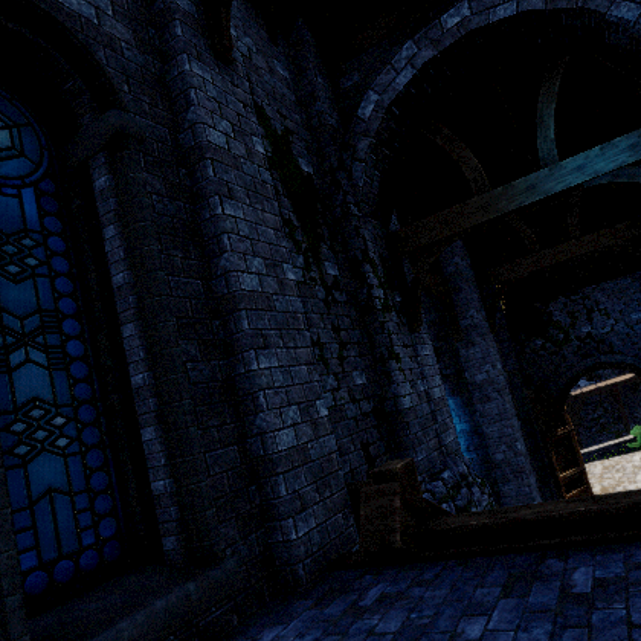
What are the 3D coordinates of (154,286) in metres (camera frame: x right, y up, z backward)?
(-1.21, 0.25, -3.82)

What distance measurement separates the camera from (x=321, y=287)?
6402mm

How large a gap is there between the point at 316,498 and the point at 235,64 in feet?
15.6

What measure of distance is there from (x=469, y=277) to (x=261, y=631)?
10.6m

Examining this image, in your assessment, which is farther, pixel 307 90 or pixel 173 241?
pixel 307 90

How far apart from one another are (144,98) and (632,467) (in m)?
17.5

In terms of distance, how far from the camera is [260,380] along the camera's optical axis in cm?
441

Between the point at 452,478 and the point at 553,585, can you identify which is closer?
the point at 553,585

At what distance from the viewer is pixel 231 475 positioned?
416 cm

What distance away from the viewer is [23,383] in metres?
3.54

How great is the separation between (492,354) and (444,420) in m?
4.96

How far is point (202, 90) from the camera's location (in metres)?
5.02

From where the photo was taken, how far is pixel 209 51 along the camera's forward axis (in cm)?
535

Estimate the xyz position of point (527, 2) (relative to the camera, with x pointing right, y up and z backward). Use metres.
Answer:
(2.70, 4.12, -6.18)

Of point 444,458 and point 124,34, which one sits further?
point 444,458

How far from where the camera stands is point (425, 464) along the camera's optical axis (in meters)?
6.73

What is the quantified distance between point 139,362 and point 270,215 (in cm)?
227

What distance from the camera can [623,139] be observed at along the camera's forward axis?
6.28 meters

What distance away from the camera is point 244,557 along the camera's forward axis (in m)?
4.01

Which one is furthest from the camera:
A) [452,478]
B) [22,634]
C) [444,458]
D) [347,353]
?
[444,458]

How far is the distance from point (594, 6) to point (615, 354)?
10.3 m

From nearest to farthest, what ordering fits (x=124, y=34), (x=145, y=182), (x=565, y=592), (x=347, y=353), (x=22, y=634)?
(x=22, y=634)
(x=565, y=592)
(x=145, y=182)
(x=124, y=34)
(x=347, y=353)

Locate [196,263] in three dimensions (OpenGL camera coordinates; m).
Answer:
(-1.10, 0.51, -4.61)
